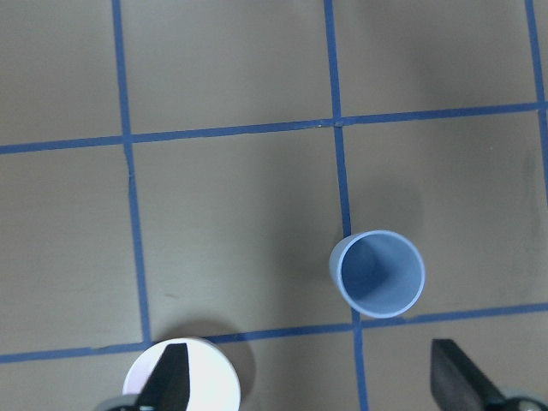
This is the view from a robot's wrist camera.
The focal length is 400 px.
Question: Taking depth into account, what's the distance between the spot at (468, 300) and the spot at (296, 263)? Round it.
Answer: 8 inches

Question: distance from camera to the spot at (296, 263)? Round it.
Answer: 19 inches

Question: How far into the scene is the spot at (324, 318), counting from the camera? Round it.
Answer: 19 inches

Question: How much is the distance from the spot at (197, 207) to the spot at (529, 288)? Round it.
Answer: 16 inches

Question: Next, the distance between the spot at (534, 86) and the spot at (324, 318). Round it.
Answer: 15 inches

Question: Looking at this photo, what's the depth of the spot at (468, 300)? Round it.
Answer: 19 inches

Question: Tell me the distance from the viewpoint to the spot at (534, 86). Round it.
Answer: 19 inches

